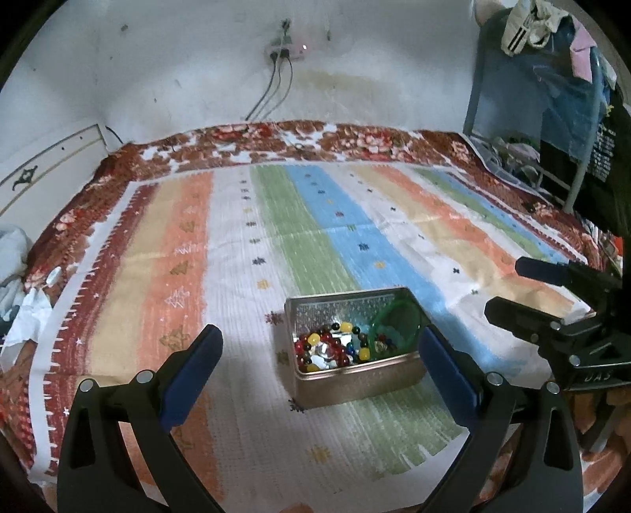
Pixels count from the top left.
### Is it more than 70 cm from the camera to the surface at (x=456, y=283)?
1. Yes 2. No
2.

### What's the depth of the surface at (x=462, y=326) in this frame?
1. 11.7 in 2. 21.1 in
1.

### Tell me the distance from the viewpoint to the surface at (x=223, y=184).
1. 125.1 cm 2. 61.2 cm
2.

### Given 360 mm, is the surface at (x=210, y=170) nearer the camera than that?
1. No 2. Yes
1.

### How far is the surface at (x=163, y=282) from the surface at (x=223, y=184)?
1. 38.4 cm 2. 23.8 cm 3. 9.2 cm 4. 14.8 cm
1.

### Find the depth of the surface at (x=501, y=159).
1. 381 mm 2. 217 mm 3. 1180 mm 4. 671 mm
3.

